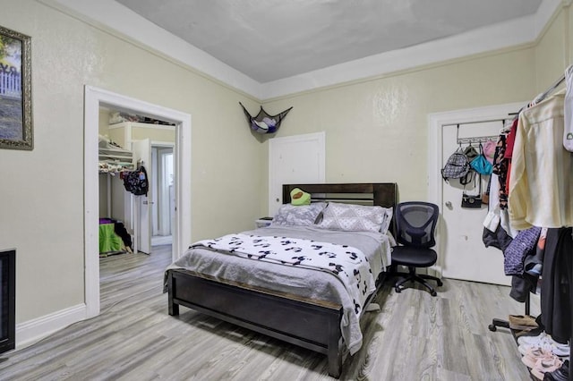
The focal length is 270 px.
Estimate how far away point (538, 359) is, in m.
1.717
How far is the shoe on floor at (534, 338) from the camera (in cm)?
189.9
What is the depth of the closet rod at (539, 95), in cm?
145.0
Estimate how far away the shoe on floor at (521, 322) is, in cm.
214.3
